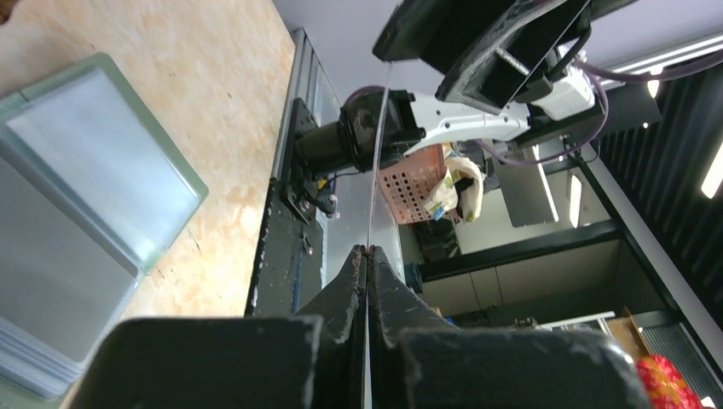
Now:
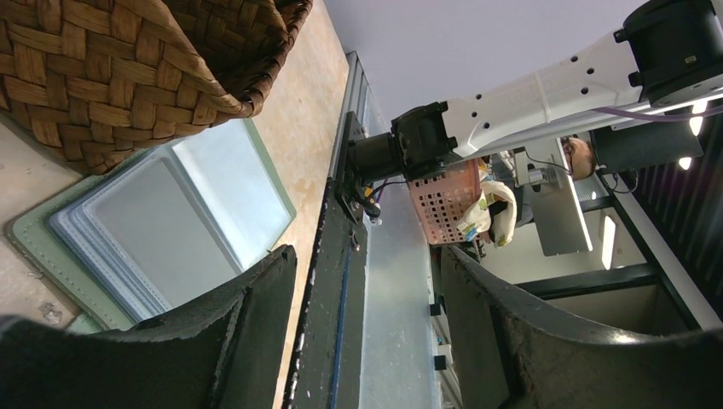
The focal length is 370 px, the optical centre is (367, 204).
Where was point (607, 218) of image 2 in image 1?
[573, 177]
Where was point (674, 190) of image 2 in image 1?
[635, 149]
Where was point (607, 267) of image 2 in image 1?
[575, 225]
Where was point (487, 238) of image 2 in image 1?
[455, 215]
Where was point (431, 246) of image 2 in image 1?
[400, 226]
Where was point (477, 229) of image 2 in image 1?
[444, 208]
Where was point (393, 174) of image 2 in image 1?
[345, 166]
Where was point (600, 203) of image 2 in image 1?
[567, 164]
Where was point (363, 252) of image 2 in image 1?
[318, 253]
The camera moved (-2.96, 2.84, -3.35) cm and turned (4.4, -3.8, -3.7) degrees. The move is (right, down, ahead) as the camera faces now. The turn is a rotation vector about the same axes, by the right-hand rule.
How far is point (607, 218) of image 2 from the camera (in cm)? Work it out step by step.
In image 1: (573, 177)
Lens distortion: small
Corrected for the turn = (573, 177) rotated by (-4.4, 3.8, 3.7) degrees = (607, 220)
Shift in y = 220 − 218 = 2 px, too small to triangulate
Depth ≈ 511.9 cm
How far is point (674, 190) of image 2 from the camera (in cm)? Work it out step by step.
In image 1: (635, 149)
Lens distortion: small
Corrected for the turn = (635, 149) rotated by (-4.4, 3.8, 3.7) degrees = (675, 195)
Shift in y = 195 − 190 = 5 px, too small to triangulate
Depth ≈ 392.5 cm
